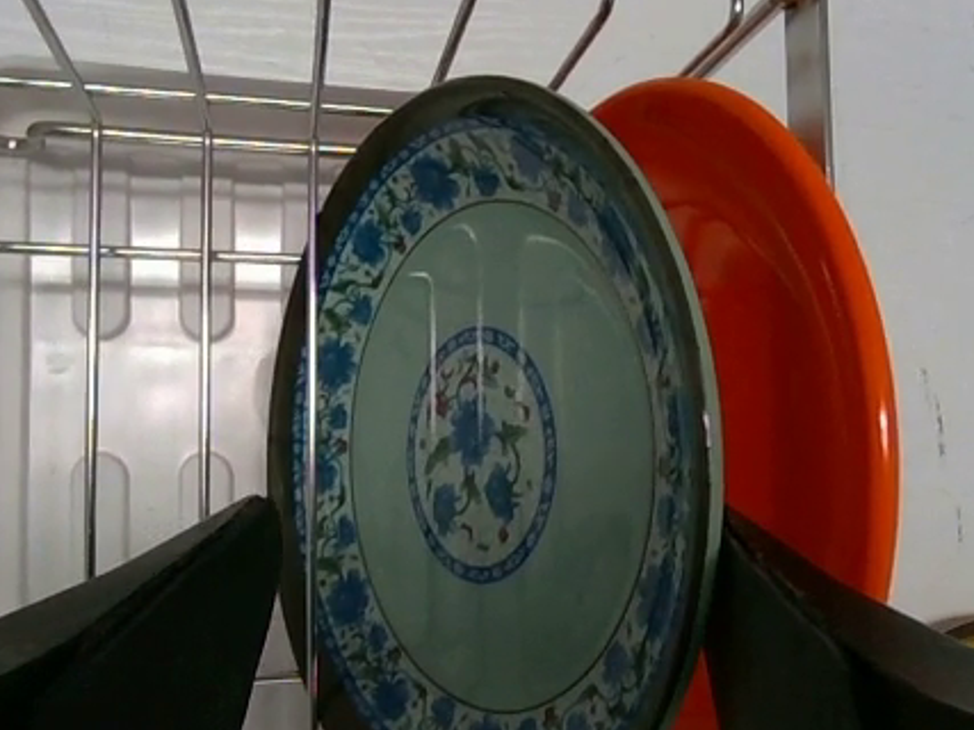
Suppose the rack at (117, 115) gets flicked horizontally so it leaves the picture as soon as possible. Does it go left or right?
left
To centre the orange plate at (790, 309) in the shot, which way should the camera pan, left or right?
right
